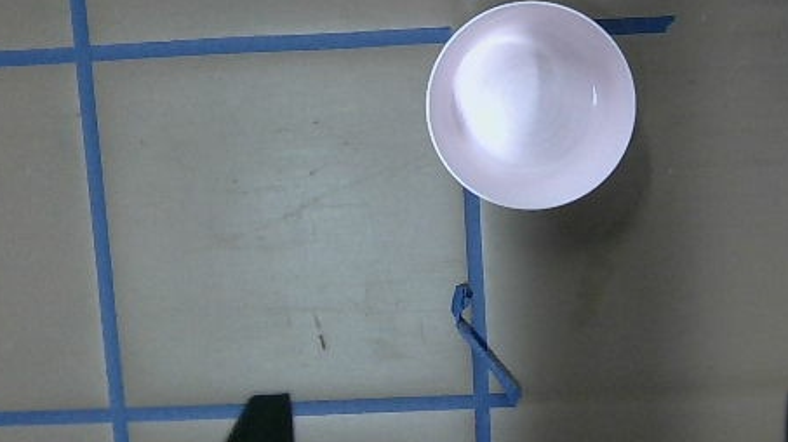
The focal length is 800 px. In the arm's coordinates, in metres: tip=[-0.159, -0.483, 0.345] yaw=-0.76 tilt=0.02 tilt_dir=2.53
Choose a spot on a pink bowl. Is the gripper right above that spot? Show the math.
Pink bowl: at (529, 107)
Going straight down, the gripper lands at: (512, 143)
Error right in the image: about 0.011 m
Error up in the image: about 0.023 m
Image right, in the arm's axes = (cos(yaw), sin(yaw)) = (cos(-0.76), sin(-0.76)) = (0.725, -0.689)
Image up, in the arm's axes = (-sin(yaw), cos(yaw)) = (0.689, 0.725)
Move = error right * image right + error up * image up = 0.011 * (0.725, -0.689) + 0.023 * (0.689, 0.725) = (0.024, 0.009) m
New position = tip + move = (-0.159, -0.483) + (0.024, 0.009) = (-0.135, -0.474) m
Distance to move = sqrt(0.024^2 + 0.009^2) = 0.026 m
Lined up (within 0.02 m)? 0.026 >= 0.02, so no
